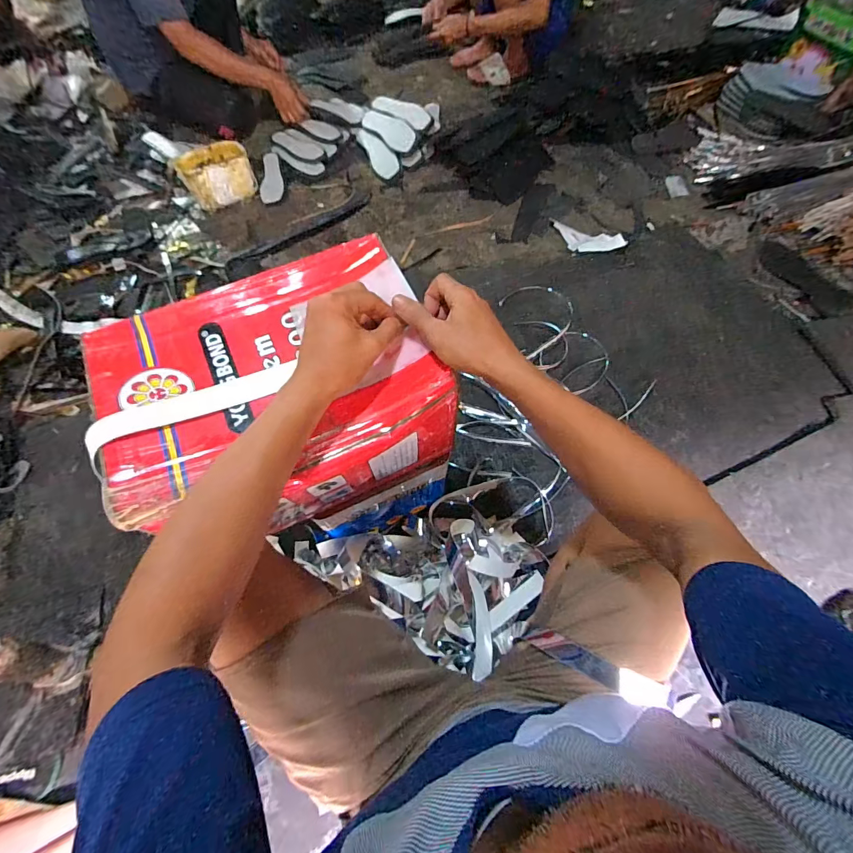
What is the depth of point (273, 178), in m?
1.33
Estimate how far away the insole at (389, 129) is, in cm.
136.3
